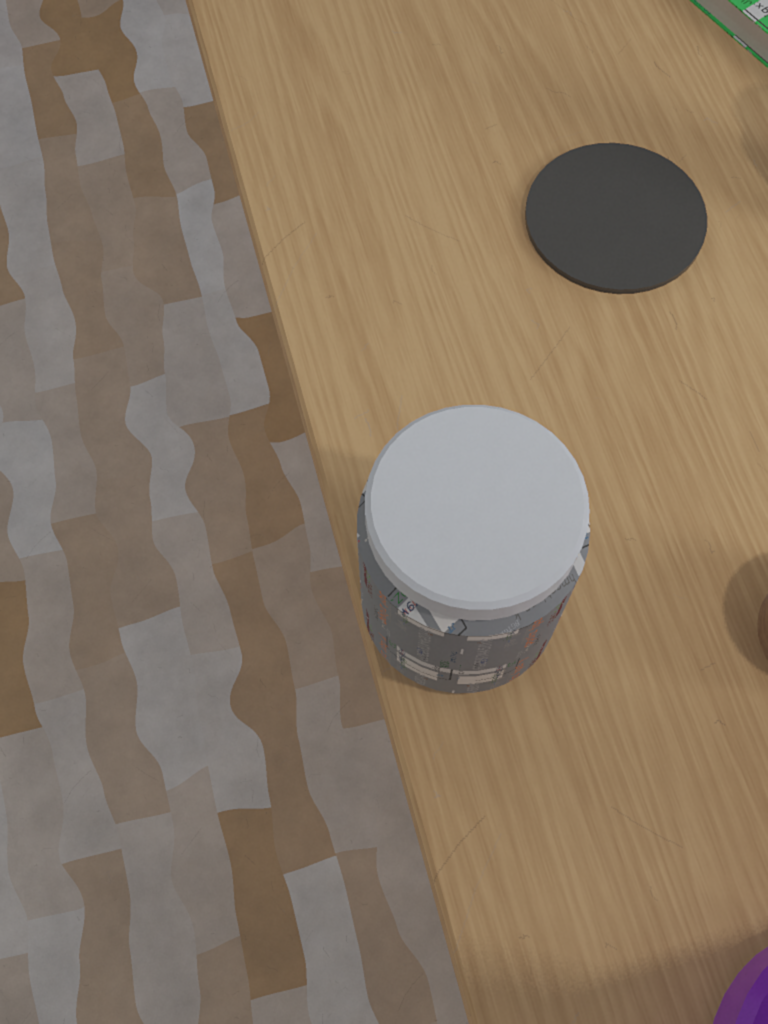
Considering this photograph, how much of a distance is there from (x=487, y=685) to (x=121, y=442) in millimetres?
884

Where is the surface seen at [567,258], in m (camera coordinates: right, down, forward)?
(0.087, -0.120, 0.520)

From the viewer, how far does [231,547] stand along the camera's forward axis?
3.883 feet

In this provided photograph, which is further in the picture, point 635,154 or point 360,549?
point 635,154

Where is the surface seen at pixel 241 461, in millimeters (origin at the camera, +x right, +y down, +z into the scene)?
(-158, -56, 1224)

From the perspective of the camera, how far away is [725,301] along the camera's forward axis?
51.5 cm

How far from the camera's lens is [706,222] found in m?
0.528

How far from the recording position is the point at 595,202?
0.533m

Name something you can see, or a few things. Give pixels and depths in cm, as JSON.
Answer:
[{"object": "jar", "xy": [470, 546], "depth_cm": 35.6}]

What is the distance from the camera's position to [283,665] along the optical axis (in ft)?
3.712

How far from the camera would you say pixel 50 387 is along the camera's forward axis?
1262 mm

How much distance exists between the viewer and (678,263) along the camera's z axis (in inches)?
20.43

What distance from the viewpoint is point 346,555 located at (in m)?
0.466

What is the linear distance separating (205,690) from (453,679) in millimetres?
744

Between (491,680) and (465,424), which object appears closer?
(465,424)

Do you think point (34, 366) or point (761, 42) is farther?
point (34, 366)

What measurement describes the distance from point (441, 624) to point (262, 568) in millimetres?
823

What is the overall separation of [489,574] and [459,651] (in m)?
0.042
